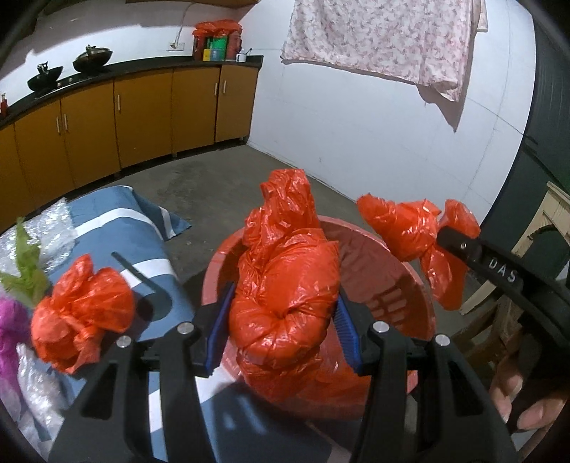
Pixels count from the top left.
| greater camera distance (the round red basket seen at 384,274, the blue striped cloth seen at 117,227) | round red basket |
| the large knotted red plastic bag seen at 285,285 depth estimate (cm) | 10.0 |
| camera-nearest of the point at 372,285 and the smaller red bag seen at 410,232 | smaller red bag seen at 410,232 |
